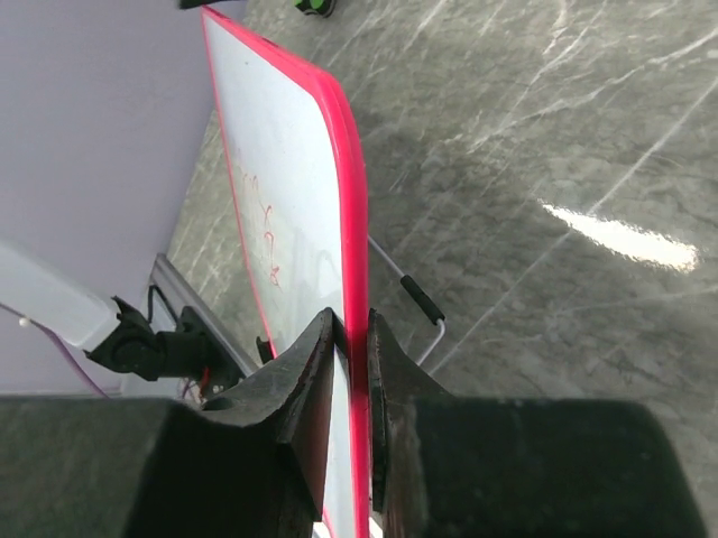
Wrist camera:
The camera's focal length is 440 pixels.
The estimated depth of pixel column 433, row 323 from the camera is 357 millimetres.
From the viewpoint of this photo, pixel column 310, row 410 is 84 millimetres away.
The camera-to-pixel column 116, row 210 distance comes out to 752 millimetres.
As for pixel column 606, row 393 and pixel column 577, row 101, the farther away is pixel column 577, row 101.
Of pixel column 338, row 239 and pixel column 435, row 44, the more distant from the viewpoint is pixel column 435, row 44.
